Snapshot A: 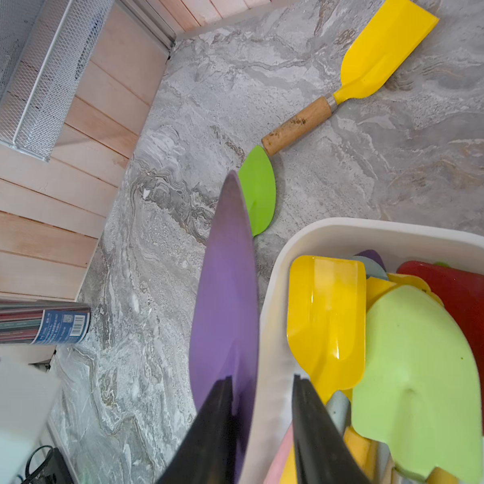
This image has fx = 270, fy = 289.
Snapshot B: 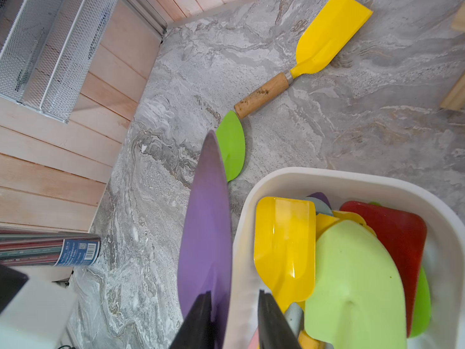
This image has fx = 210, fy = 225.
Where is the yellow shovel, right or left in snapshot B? right
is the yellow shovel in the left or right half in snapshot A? right
